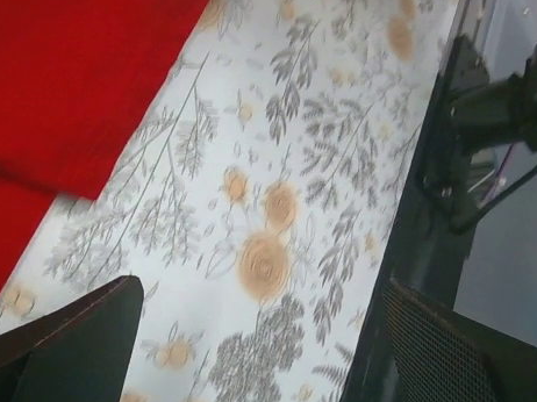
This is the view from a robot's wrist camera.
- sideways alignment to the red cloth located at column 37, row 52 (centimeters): left by 9.8
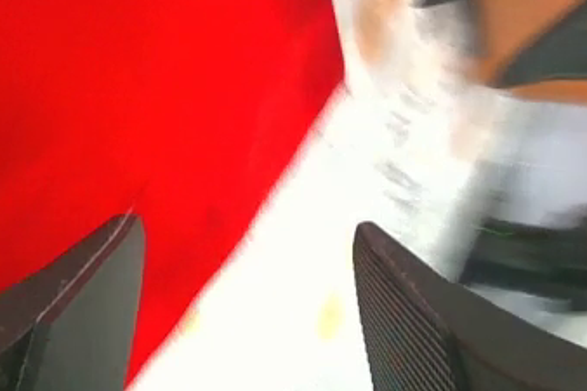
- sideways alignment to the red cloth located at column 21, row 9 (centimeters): left by 6.6
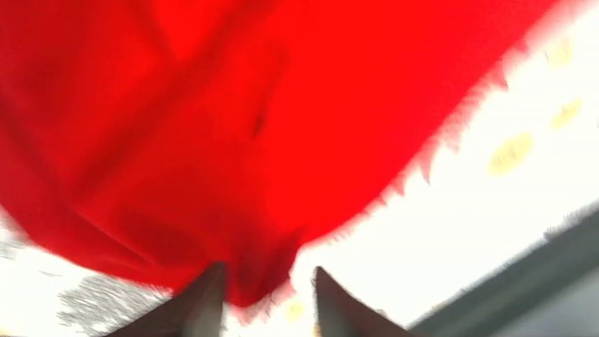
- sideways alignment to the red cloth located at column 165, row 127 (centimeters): left by 4.1
